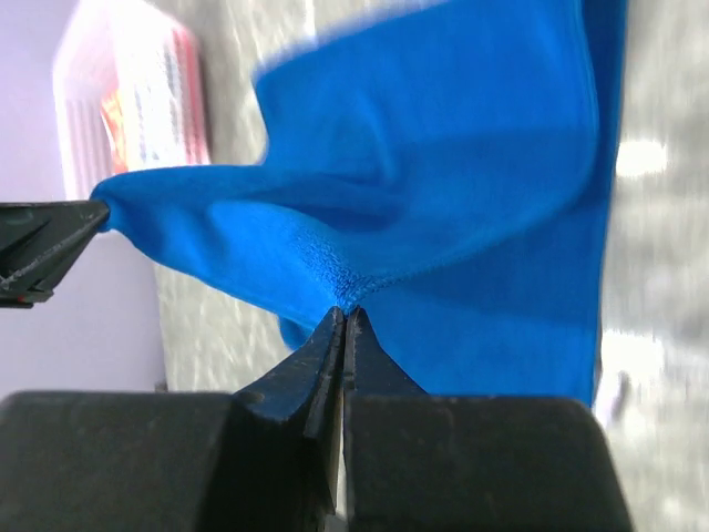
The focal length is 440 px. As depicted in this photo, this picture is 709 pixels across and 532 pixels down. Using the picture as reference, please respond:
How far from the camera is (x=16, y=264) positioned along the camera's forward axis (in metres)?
0.30

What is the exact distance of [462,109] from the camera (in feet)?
0.90

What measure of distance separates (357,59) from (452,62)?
9.1 centimetres

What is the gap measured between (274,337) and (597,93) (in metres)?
0.37

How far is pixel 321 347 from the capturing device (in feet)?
0.34

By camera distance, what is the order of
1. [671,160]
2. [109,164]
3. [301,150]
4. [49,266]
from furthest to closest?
[109,164] > [301,150] > [49,266] > [671,160]

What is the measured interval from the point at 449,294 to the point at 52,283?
11.43 inches

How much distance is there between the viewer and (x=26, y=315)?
0.66 m

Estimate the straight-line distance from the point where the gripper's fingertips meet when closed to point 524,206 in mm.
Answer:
150

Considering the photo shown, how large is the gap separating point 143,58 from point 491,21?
38.5cm

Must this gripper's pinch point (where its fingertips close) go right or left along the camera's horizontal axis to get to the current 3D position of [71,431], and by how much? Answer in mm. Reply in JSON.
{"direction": "left", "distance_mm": 16}

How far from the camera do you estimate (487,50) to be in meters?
0.26

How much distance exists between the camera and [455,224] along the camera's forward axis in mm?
279

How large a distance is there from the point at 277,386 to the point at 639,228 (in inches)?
8.07

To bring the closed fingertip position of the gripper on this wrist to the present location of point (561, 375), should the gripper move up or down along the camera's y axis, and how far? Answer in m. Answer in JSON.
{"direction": "down", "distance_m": 0.045}

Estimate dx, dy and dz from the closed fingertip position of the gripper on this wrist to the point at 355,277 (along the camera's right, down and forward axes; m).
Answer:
(0.003, -0.014, 0.000)

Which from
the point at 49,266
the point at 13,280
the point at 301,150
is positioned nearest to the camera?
the point at 13,280

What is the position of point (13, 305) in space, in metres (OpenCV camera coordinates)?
(-0.246, 0.029, 0.304)

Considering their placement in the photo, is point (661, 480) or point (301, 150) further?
point (301, 150)

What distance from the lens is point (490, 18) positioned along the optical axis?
0.25 m

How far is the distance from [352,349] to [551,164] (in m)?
0.19

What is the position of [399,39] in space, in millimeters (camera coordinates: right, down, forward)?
(26, -158, 305)

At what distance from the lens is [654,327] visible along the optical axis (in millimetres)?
212

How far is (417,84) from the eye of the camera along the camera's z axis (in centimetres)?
29.7

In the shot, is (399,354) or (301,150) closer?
(399,354)

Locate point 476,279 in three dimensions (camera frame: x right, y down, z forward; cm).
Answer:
(7.3, 1.0, 27.8)
